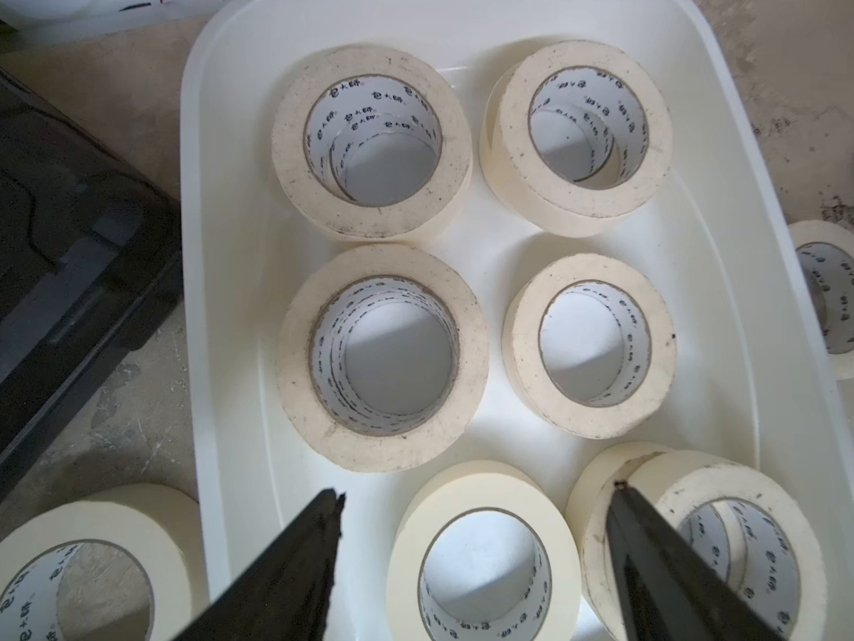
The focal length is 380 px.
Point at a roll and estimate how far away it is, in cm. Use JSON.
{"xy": [579, 133], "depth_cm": 32.4}
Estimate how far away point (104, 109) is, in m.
0.284
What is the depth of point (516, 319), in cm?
25.2
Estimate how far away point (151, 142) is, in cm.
28.3
